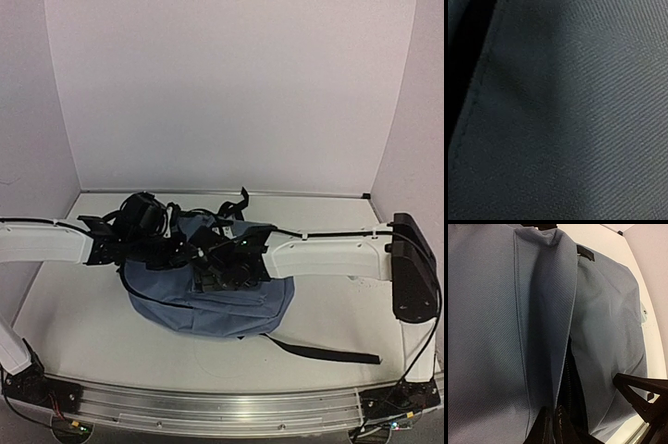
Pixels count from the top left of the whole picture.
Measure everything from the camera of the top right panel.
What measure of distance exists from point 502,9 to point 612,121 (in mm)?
48

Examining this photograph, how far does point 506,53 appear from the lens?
0.103 m

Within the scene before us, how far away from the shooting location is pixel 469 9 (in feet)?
0.332

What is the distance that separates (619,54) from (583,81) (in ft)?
0.048

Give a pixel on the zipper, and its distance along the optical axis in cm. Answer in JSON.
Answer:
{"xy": [471, 17], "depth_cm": 10.1}

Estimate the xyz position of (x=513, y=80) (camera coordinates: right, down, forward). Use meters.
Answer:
(-0.013, -0.009, 0.102)

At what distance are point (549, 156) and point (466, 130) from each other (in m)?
0.025

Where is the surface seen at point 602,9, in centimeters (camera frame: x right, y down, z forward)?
(1.5, -3.2, 10.7)

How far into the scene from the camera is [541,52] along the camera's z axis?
4.08 inches

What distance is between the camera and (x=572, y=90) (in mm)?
102

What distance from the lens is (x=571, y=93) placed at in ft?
0.334

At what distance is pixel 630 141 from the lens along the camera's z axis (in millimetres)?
102

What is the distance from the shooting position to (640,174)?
101mm

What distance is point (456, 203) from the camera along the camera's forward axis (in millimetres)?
92

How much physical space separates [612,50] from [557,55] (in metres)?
0.017
